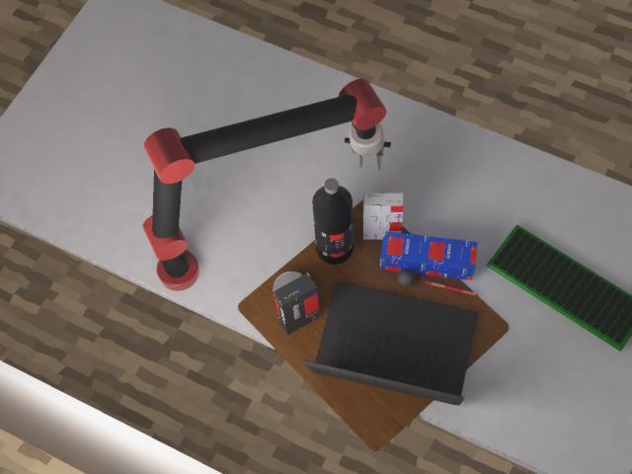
Query: Is the camera closer to the laptop at pixel (396, 343) than to the point at (481, 37)?
Result: Yes.
Query: Report the depth value at the ball at pixel (406, 277).
Result: 8 ft.
Query: How far does the camera sit from the box at pixel (381, 213)?
Result: 8 ft.
